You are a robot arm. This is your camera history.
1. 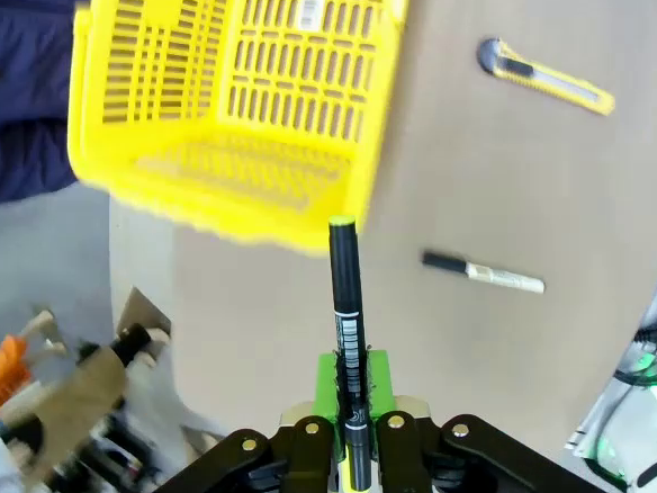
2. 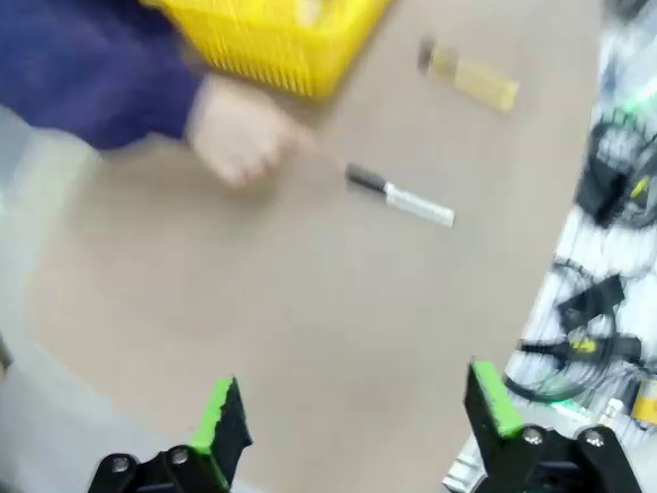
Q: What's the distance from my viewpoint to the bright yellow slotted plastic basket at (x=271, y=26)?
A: 35.0 cm
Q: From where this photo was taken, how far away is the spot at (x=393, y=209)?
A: 46.9 cm
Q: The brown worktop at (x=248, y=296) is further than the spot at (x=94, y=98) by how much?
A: 14.7 cm
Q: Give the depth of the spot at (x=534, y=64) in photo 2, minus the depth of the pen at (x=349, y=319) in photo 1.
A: 38.2 cm
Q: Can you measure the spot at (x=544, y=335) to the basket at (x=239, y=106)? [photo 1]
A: 43.5 cm
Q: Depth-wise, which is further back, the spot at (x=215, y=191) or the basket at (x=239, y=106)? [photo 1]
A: the basket at (x=239, y=106)
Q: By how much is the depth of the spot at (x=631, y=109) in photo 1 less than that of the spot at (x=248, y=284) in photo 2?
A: 13.9 cm
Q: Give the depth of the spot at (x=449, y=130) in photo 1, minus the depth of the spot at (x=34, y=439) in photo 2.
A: -85.1 cm
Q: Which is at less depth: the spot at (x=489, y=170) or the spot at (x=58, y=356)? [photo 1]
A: the spot at (x=489, y=170)
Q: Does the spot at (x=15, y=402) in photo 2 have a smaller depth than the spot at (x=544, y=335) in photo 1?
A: no
